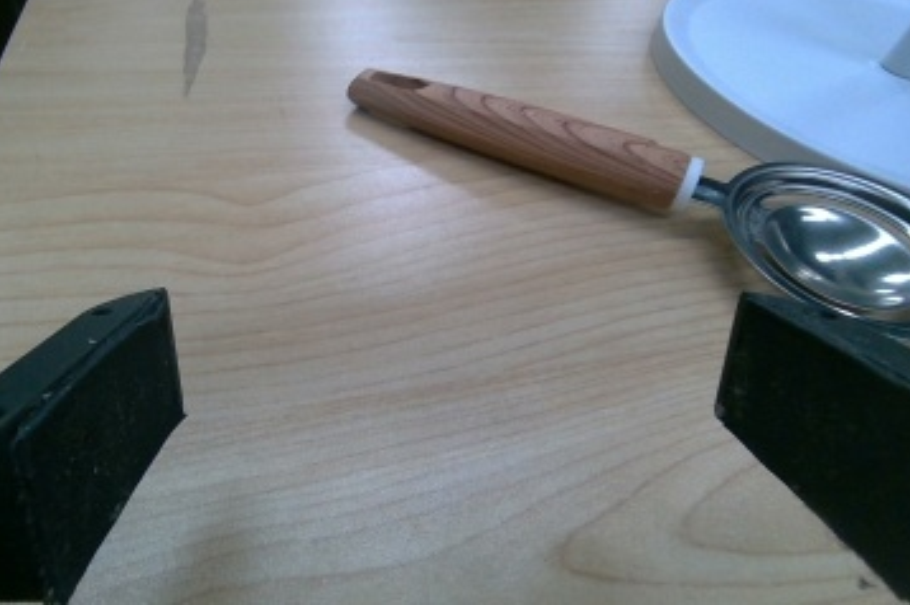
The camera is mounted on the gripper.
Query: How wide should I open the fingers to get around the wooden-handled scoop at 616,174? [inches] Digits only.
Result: 0.8
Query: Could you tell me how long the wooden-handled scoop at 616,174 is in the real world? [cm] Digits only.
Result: 12.0
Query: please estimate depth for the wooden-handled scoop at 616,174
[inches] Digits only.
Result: 6.7
